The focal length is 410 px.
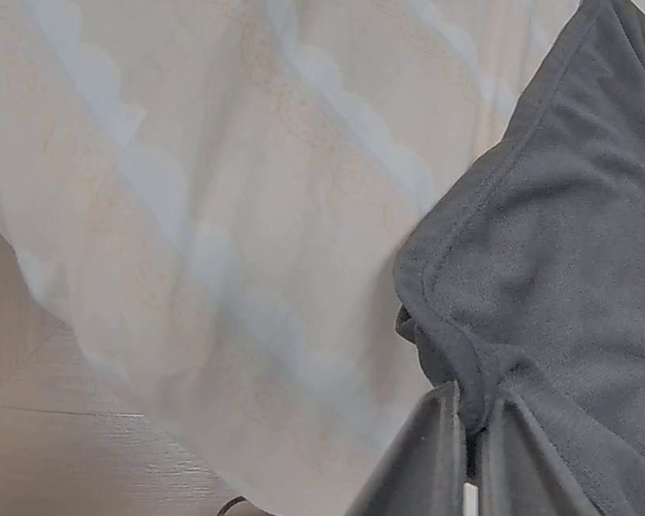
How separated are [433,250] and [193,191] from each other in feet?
0.270

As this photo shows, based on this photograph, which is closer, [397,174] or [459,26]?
[397,174]

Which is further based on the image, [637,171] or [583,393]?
[637,171]

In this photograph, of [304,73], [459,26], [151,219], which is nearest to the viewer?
[151,219]

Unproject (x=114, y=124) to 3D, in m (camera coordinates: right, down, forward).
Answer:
(-0.070, -0.040, 0.133)

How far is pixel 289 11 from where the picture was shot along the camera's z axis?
15.2cm

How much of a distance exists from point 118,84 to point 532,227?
0.167 meters

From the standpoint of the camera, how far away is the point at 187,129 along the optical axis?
0.136 m

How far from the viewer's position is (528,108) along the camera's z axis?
0.582ft

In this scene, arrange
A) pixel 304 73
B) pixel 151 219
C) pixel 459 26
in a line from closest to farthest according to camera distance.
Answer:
pixel 151 219 → pixel 304 73 → pixel 459 26

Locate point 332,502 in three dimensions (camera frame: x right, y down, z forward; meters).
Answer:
(-0.001, 0.085, 0.140)

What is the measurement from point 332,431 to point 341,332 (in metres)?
0.032

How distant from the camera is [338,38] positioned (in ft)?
0.527

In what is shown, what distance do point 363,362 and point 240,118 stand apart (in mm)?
91

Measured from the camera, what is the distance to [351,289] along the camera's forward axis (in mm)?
143

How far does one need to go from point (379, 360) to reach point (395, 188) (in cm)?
6.3

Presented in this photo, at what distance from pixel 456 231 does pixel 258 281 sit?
2.80 inches

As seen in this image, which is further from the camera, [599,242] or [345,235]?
[599,242]

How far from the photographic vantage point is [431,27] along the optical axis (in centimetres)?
17.7

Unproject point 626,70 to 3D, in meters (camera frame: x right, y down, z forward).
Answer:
(0.195, -0.122, 0.204)

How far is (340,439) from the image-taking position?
0.136 m

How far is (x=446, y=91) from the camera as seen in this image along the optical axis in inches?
6.73

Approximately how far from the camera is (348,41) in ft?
0.530
